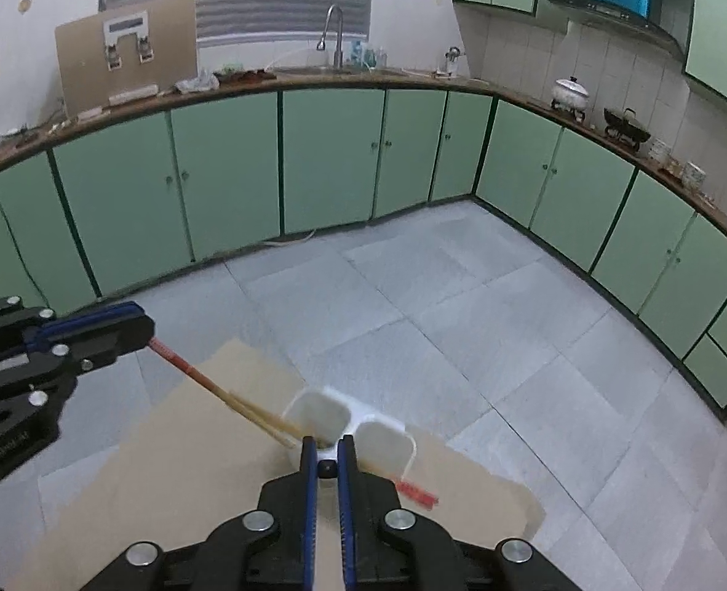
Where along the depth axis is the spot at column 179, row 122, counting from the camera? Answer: about 114 centimeters
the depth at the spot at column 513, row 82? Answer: about 231 centimeters
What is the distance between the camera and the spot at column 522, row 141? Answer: about 196 centimeters
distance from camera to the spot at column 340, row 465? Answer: about 10 centimeters
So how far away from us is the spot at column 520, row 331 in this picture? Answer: about 152 centimeters
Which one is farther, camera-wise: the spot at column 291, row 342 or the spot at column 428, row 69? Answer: the spot at column 428, row 69
